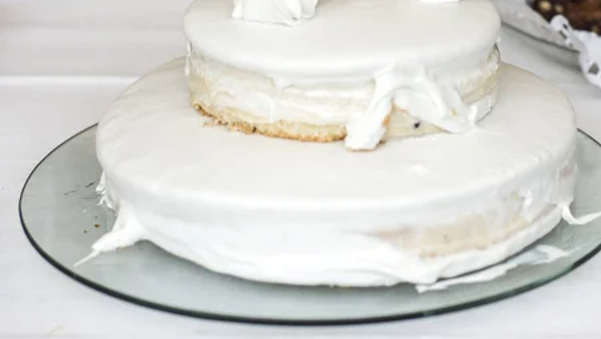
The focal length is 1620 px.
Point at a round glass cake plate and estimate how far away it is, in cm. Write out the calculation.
Pixel: (233, 298)
Edges: (25, 234), (591, 255)
Size in the image = sqrt((591 - 25)**2 + (255 - 234)**2) = 566 px
True size ~ 28.6 cm
Distance from the camera = focal length * true size / size in the image = 1620 * 28.6 / 566 = 81.9 cm
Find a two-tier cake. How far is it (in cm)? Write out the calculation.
Pixel: (339, 130)
Edges: (99, 150), (571, 110)
Size in the image = sqrt((571 - 99)**2 + (150 - 110)**2) = 474 px
True size ~ 24.4 cm
Distance from the camera = focal length * true size / size in the image = 1620 * 24.4 / 474 = 83.4 cm
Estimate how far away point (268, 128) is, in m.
0.843
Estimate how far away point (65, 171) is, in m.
0.911
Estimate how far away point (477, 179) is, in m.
0.806
